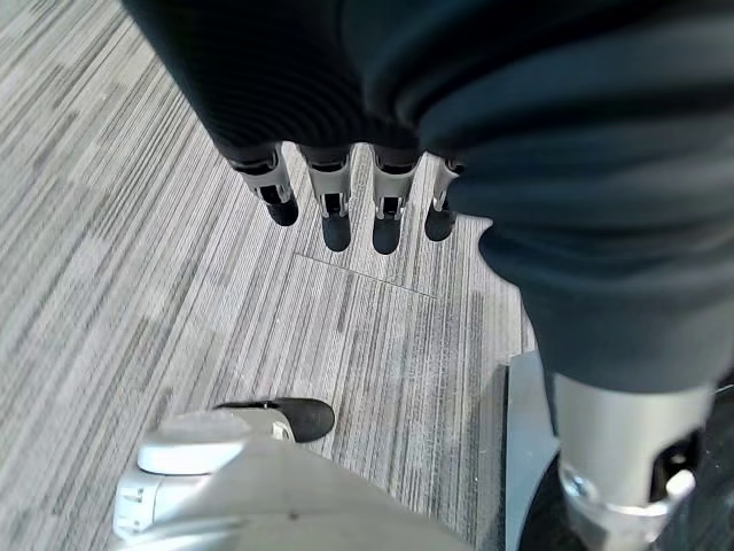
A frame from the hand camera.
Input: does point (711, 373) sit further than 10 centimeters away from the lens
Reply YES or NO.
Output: NO
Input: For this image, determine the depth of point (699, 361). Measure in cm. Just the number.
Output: 6.2
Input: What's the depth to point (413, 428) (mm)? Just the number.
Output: 582
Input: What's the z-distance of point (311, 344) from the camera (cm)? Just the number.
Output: 58.9
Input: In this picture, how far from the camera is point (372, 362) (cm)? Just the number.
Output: 60.3
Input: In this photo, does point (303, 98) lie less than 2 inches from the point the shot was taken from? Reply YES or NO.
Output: NO
